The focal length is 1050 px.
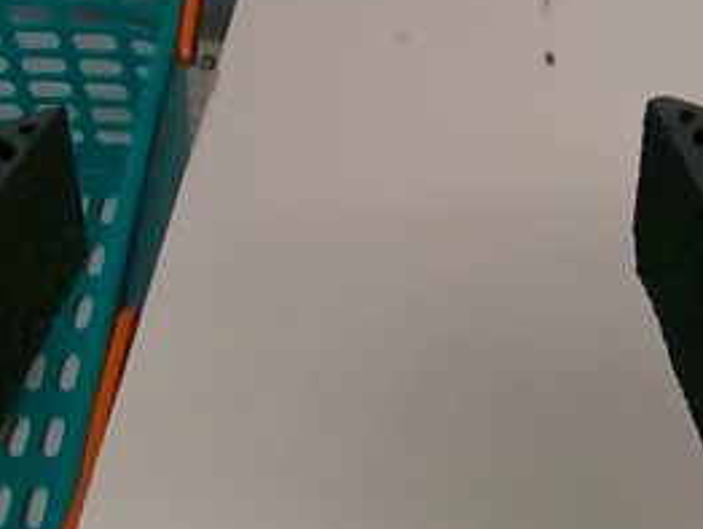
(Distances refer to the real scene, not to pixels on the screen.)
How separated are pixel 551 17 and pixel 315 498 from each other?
0.708ft

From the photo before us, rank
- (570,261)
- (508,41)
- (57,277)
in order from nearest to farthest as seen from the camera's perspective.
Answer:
(57,277)
(570,261)
(508,41)

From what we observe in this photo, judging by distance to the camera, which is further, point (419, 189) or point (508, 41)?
point (508, 41)

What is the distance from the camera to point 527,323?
341 millimetres

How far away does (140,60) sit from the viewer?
60.1 cm

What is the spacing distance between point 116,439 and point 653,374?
164 mm

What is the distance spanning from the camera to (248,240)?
361mm

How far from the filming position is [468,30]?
0.41 m

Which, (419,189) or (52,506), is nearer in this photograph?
(52,506)

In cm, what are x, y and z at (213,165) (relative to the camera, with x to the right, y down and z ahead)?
(-4.9, -3.6, 37.7)

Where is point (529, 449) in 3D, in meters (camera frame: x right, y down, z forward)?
(0.053, 0.054, 0.318)

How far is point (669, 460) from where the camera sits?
0.32 m

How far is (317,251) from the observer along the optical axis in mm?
358

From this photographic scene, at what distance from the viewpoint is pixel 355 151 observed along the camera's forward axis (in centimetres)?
38.0

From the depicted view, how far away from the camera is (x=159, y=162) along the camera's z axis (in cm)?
43.5

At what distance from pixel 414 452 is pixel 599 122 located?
14.6cm

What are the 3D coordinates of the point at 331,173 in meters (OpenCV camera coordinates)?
(-0.007, -0.033, 0.375)

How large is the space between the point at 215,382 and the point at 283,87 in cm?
12.2

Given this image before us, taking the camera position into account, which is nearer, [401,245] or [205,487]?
[205,487]

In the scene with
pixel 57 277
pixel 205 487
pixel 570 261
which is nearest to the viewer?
pixel 57 277

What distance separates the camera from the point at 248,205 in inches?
14.49

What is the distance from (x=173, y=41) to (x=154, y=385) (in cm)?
17.8

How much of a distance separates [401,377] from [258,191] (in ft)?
0.28
